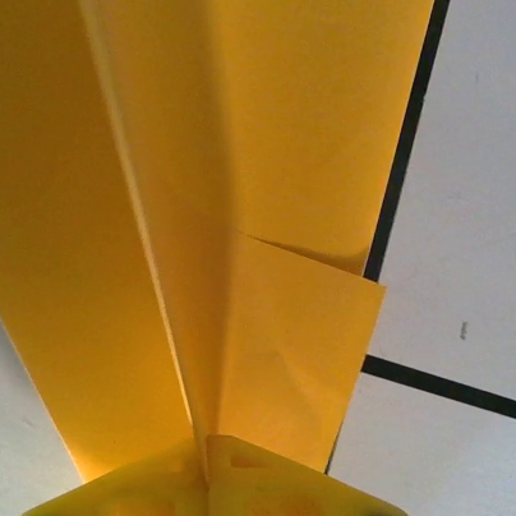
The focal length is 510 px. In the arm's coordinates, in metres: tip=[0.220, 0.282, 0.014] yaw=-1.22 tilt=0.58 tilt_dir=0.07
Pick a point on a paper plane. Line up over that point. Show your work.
Paper plane: at (171, 161)
Going straight down, the gripper lands at: (202, 462)
Offset right in the picture ~ -0.006 m
Offset up in the picture ~ 0.057 m
Picture right, in the arm's axes = (cos(yaw), sin(yaw)) = (cos(-1.22), sin(-1.22)) = (0.344, -0.939)
Picture up, in the arm's axes = (-sin(yaw), cos(yaw)) = (0.939, 0.344)
Move = offset right * picture right + offset up * picture up = -0.006 * (0.344, -0.939) + 0.057 * (0.939, 0.344) = (0.051, 0.025) m
Goal = tip + move = (0.220, 0.282) + (0.051, 0.025) = (0.271, 0.307) m
Distance to move = sqrt(0.051**2 + 0.025**2) = 0.057 m
Lined up before moving (within 0.02 m)? 0.057 >= 0.02, so no
